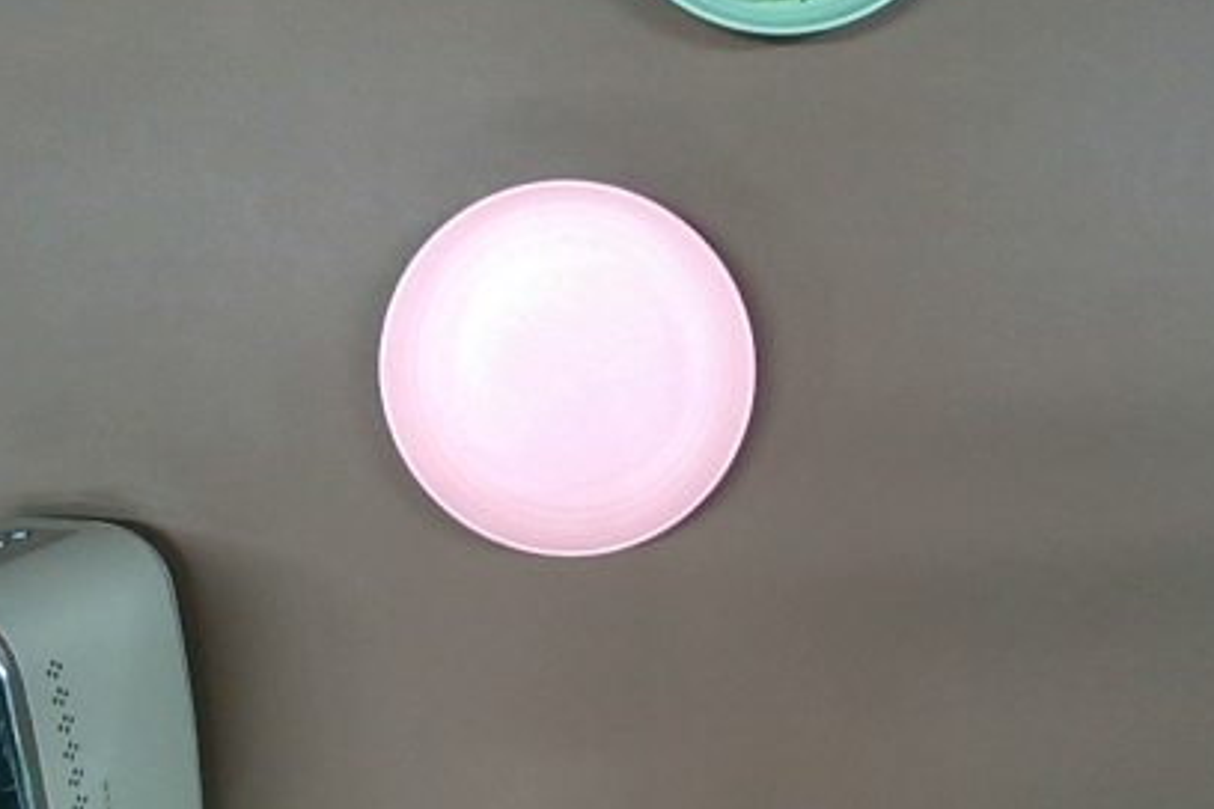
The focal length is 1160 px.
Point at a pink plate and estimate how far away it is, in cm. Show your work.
Position in the image: (563, 331)
Endpoints: (382, 368), (754, 368)
Apparent size = 754 - 382 = 372 px
Physical size ≈ 19.6 cm
Distance from the camera = focal length · physical size / apparent size = 1160 · 19.6 / 372 = 61.1 cm
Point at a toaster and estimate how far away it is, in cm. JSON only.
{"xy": [10, 652], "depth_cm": 48.7}
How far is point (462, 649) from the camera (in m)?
0.65
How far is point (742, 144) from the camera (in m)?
0.60
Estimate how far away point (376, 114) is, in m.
0.60
